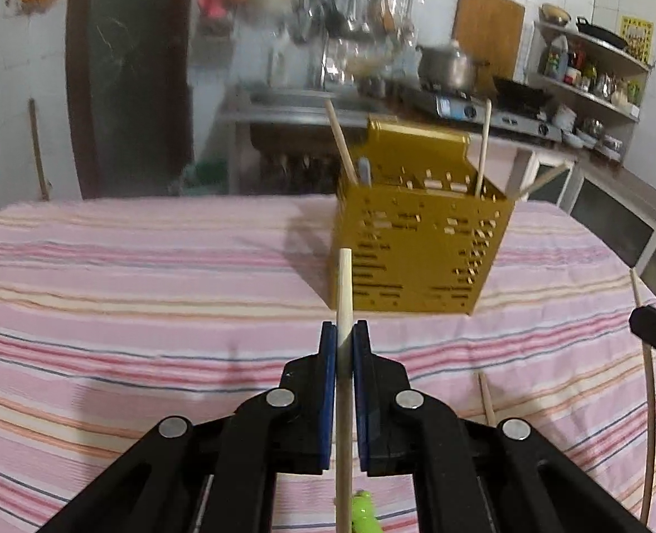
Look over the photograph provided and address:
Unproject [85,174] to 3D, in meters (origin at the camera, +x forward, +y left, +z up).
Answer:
(1.408, 1.261, 0.451)

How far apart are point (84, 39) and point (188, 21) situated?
1.725 feet

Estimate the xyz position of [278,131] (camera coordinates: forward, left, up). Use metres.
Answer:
(1.036, 0.162, 0.430)

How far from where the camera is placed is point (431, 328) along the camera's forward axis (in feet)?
1.031

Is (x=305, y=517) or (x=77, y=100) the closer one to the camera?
(x=305, y=517)

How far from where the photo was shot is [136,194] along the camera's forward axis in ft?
5.114

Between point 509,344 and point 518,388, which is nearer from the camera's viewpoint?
point 518,388

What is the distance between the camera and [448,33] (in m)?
1.322

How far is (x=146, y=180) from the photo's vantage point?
152.9 cm

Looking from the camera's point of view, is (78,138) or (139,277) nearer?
(139,277)

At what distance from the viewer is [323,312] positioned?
321 millimetres

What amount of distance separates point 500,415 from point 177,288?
0.316 meters

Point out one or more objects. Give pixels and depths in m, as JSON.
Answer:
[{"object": "dark door", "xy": [132, 44], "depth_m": 1.104}, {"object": "stove", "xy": [461, 108], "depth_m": 1.079}, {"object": "pink striped tablecloth", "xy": [121, 317], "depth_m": 0.277}, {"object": "perforated mustard-yellow utensil holder", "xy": [422, 250], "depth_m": 0.292}, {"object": "pale wooden chopstick", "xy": [344, 428], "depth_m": 0.100}]

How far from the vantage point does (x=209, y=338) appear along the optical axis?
10.98 inches

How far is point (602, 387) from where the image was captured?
0.253 metres

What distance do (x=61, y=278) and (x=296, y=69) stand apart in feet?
4.348

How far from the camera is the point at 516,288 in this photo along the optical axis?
1.224ft

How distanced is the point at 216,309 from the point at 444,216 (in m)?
0.218
